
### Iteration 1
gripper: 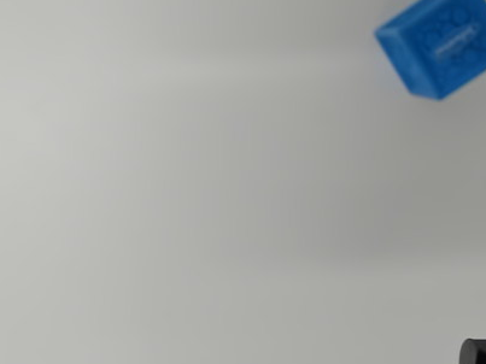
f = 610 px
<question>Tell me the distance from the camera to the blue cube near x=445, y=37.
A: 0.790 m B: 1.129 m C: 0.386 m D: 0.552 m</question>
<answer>C: 0.386 m</answer>
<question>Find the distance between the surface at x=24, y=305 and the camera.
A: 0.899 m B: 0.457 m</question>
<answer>B: 0.457 m</answer>

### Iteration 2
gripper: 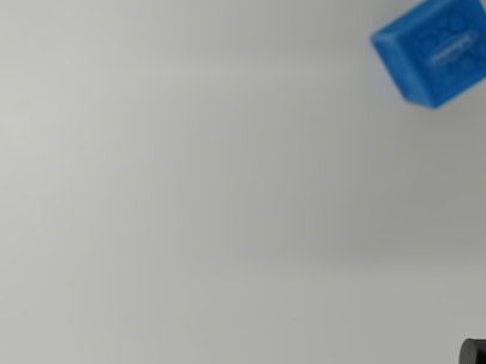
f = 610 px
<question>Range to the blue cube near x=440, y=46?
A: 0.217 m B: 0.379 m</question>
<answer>B: 0.379 m</answer>
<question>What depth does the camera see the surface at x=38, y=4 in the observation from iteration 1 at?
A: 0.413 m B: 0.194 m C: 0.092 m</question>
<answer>A: 0.413 m</answer>
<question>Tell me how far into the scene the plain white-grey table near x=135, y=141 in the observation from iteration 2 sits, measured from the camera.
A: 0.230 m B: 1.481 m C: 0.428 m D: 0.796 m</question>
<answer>C: 0.428 m</answer>
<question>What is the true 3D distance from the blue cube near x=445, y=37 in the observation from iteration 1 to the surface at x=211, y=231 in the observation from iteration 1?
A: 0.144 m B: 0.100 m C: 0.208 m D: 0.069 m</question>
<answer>C: 0.208 m</answer>
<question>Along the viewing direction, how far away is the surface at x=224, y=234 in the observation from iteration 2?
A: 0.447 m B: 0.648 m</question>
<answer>A: 0.447 m</answer>
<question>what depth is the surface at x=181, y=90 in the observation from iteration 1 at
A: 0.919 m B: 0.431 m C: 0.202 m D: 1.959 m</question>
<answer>B: 0.431 m</answer>
